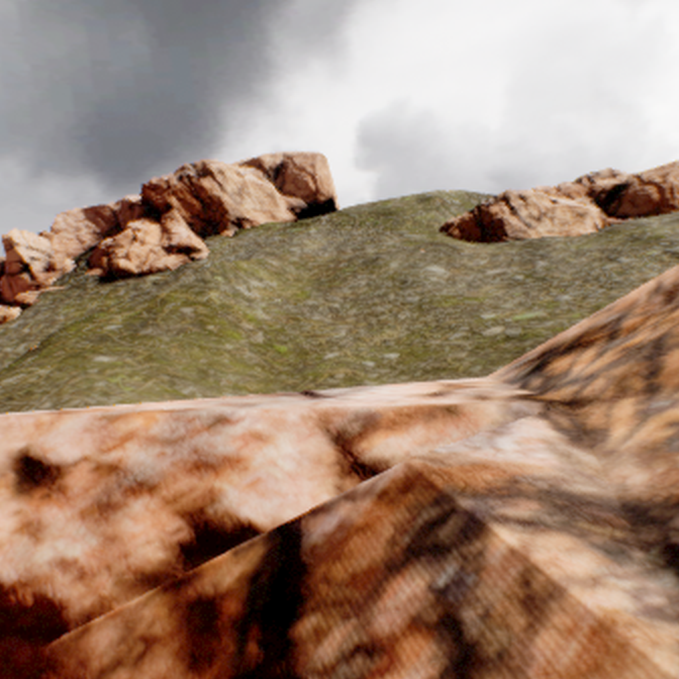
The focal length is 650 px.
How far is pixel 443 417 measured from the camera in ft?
15.2

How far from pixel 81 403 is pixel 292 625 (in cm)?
2365

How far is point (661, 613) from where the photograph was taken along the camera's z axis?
2.51m

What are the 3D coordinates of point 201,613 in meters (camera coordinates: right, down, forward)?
(-0.72, 1.44, 3.38)

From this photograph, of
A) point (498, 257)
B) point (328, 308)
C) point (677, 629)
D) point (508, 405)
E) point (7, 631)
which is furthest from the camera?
point (498, 257)

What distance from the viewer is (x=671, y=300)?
539cm

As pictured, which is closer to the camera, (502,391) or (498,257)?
(502,391)

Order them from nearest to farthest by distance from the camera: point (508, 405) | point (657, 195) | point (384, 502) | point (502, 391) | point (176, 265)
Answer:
1. point (384, 502)
2. point (508, 405)
3. point (502, 391)
4. point (657, 195)
5. point (176, 265)

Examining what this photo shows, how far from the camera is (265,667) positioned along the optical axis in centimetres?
309

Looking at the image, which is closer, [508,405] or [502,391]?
[508,405]

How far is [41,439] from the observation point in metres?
4.65

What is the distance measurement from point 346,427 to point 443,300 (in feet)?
129

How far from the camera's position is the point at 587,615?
249cm

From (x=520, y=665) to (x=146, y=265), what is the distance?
7672cm

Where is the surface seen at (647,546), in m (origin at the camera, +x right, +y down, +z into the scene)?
(1.44, 0.97, 2.94)

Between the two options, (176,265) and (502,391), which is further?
(176,265)

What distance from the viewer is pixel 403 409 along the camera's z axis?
15.4ft

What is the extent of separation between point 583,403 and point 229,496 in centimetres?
256

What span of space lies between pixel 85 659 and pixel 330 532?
148cm

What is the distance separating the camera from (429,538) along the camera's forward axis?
3078 mm

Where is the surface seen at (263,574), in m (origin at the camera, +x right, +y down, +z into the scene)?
(-0.39, 1.24, 3.37)

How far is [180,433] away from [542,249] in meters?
52.6

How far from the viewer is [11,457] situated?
456 centimetres
